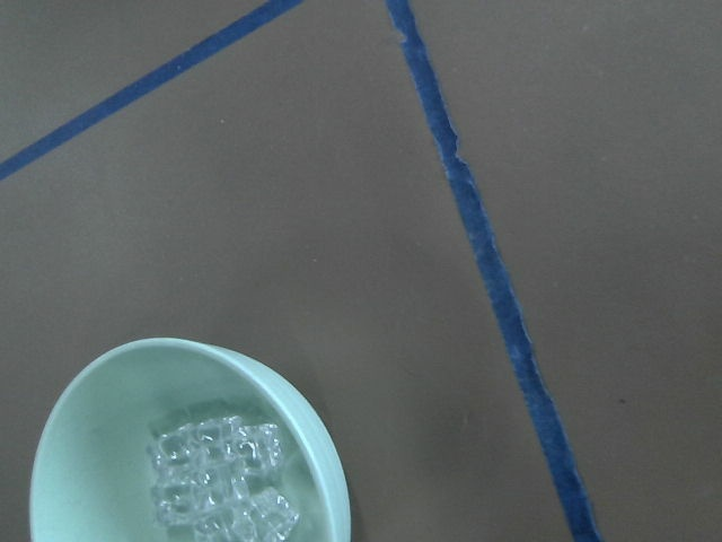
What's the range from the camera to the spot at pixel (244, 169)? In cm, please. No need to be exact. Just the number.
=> 25
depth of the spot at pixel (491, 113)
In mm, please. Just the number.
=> 211
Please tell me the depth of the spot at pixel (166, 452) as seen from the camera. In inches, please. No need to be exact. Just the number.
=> 10
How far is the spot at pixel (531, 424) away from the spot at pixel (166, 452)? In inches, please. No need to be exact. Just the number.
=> 6
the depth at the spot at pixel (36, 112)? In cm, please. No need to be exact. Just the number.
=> 30
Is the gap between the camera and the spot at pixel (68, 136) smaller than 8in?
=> no
